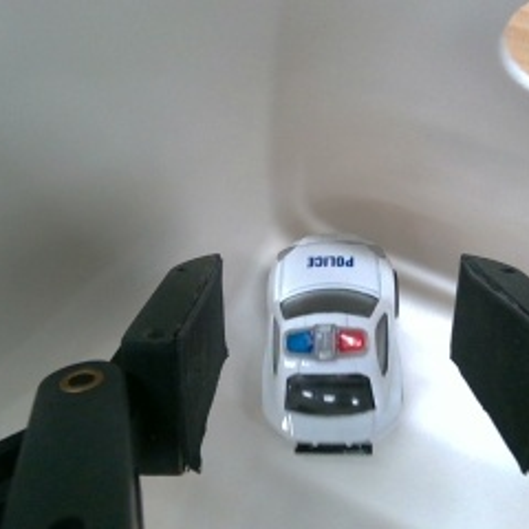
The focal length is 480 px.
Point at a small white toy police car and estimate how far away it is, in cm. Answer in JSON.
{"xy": [333, 378], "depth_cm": 12.9}
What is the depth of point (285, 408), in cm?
13.1
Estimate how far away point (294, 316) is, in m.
0.136
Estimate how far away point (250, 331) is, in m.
0.165
